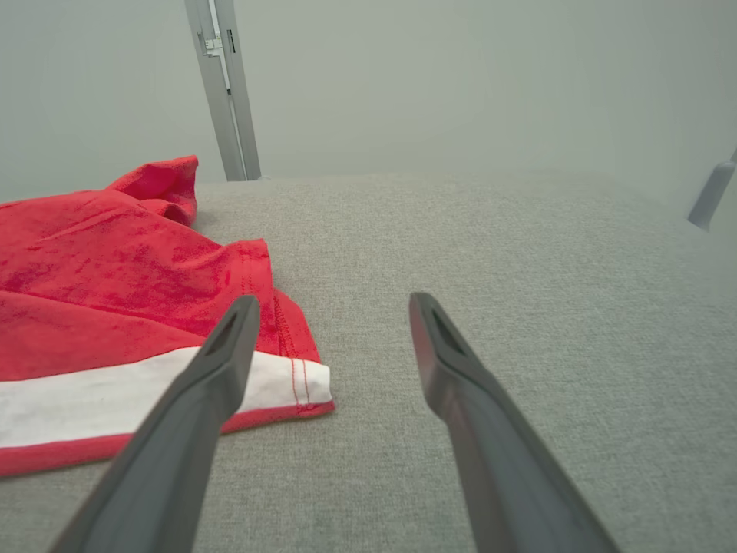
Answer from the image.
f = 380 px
Question: For the log: distance between pixel (x=729, y=471) and the garment at pixel (x=59, y=308) in cm? Answer in JSON.
Answer: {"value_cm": 33.5}

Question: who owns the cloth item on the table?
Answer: Can't tell who owns it from a photo.

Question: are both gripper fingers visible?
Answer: Yes, both fingers are in view.

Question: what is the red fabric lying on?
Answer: It's lying on the grey, textured surface.

Question: Check whether the grey post at pixel (x=219, y=89) lies at a greater depth than pixel (x=265, y=412). Answer in JSON.
Answer: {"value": true}

Question: Depth estimate for the garment at pixel (x=59, y=308), please. Answer in cm. Answer in JSON.
Answer: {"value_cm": 18.6}

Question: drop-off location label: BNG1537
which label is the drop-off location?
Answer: The drop-off location is BNG1537.

